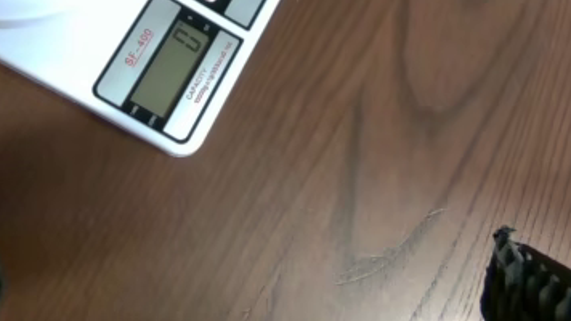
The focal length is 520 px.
The approach depth from the fingertips to the scale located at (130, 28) is about 192mm.
Only counting the approach direction, the display is forward of the fingertip plane by 172mm.
Taken left-right from the claw, the scale is located 61mm to the left.
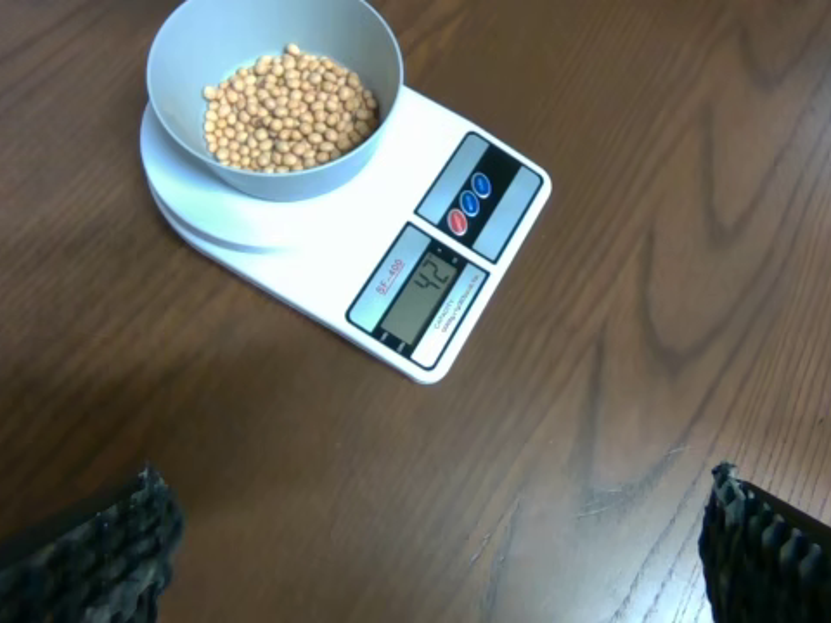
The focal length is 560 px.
The approach depth from the fingertips to the bowl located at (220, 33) is about 259mm.
Only counting the approach direction, the display is forward of the fingertip plane by 216mm.
Taken left-right from the claw, the bowl is located 119mm to the left.
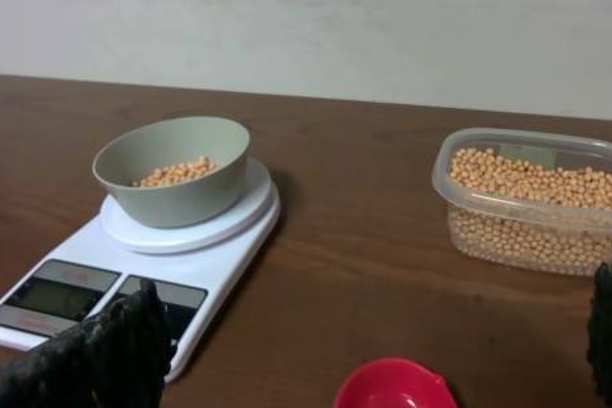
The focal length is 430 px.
The approach depth from the fingertips to the scale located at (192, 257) is about 195mm.
Only counting the approach direction, the bowl located at (166, 144) is forward of the fingertip plane by 292mm.
Taken left-right from the claw, the scale is located 135mm to the left.
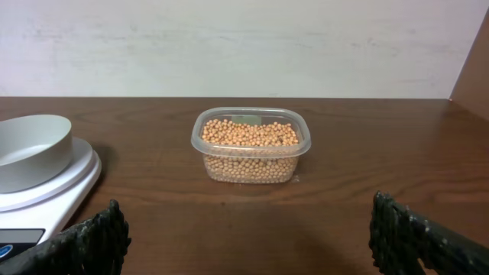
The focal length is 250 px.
The approach depth from the fingertips to the scale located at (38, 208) is about 149mm.
Only counting the approach direction, the bowl located at (31, 161) is forward of the fingertip plane by 158mm.
Taken left-right from the claw, the bowl located at (31, 161) is located 230mm to the left.
